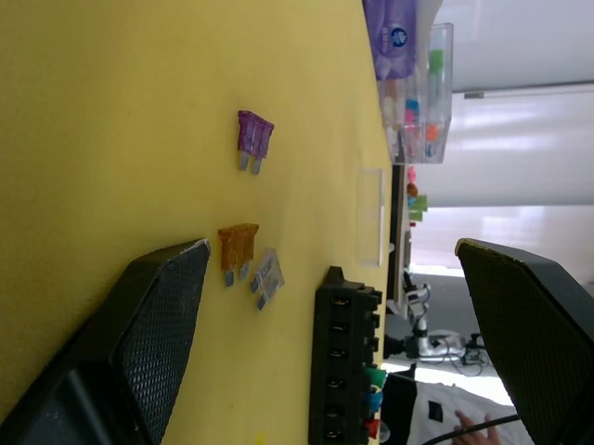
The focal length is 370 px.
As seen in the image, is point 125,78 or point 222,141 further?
point 222,141

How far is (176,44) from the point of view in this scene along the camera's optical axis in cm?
9.2

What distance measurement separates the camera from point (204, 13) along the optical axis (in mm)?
103

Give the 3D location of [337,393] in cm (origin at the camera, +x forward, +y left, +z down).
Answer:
(20.9, -2.3, 9.9)

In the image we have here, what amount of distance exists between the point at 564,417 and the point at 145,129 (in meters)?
0.10

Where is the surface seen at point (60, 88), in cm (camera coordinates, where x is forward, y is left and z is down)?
(6.4, 4.2, -2.4)

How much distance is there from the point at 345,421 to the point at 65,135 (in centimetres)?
20.5

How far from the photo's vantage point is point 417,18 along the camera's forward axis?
18.51 inches

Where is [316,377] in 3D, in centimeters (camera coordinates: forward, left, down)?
(20.9, -1.0, 9.0)

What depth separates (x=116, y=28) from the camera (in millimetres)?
75

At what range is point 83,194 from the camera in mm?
68

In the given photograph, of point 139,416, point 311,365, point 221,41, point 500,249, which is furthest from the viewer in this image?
point 311,365

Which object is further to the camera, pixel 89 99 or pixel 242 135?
pixel 242 135

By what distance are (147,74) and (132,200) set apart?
2.9 cm

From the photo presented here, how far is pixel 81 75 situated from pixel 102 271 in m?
0.04

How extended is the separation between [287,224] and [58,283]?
113 millimetres

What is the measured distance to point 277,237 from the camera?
0.16 metres

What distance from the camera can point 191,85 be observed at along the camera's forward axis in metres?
0.10

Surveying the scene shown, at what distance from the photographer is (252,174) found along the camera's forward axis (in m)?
0.14

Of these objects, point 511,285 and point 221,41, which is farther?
point 221,41

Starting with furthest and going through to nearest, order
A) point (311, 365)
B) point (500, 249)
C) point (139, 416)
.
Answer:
point (311, 365), point (500, 249), point (139, 416)

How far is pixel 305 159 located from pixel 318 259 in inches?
2.50

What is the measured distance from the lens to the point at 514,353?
0.07 metres
